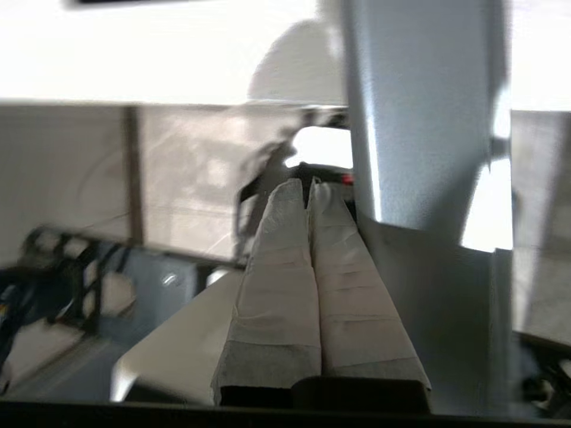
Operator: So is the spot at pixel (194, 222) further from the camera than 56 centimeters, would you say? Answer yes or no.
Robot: yes
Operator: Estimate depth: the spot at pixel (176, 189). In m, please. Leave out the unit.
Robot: 1.221
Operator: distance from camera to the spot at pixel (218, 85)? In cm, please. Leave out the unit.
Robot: 36.6
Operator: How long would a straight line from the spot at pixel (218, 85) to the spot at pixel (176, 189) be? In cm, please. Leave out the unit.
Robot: 90.4
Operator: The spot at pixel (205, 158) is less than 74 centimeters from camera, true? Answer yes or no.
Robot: no
